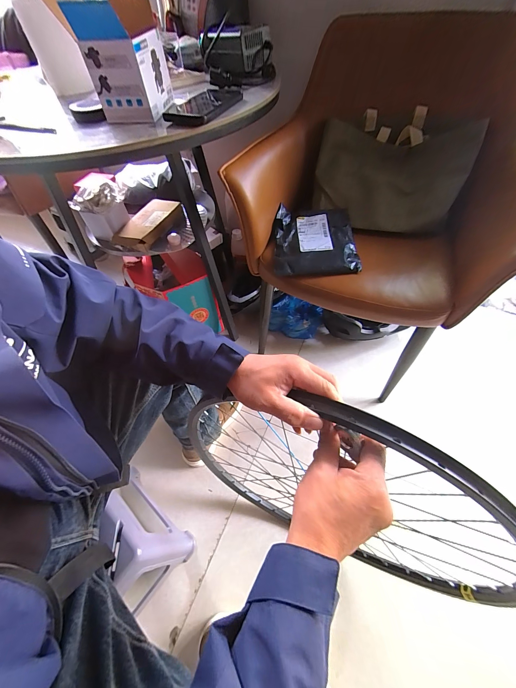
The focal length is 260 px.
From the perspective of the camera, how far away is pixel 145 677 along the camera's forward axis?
0.267 metres

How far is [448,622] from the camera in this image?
0.569 m

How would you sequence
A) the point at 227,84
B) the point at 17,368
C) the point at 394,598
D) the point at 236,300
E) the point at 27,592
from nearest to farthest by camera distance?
the point at 17,368
the point at 27,592
the point at 227,84
the point at 394,598
the point at 236,300

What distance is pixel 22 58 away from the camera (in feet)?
2.638

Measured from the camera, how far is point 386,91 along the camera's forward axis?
0.591 meters

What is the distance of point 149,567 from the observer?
510mm

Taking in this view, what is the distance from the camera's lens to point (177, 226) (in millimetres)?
749

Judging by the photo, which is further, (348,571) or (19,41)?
(19,41)

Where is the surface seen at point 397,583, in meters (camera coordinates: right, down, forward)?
(0.324, 0.555, 0.613)

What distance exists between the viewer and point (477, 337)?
1.058 m

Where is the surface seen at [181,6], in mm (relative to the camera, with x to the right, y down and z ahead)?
(-192, -848, 663)

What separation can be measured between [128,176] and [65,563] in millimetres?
944

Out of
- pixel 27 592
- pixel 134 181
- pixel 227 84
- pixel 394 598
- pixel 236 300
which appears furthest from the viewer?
pixel 236 300

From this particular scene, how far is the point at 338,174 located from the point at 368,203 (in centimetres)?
10.4

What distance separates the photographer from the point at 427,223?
0.621 metres

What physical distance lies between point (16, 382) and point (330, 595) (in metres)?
0.283

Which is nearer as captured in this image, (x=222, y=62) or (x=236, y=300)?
(x=222, y=62)

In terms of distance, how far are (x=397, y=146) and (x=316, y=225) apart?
265 mm

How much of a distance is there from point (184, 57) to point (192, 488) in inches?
42.54

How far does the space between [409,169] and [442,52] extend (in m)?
0.198

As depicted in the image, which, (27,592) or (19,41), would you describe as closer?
(27,592)

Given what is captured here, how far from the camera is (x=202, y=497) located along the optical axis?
731 mm

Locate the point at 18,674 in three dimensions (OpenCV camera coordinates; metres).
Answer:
(-0.169, 0.234, 0.187)
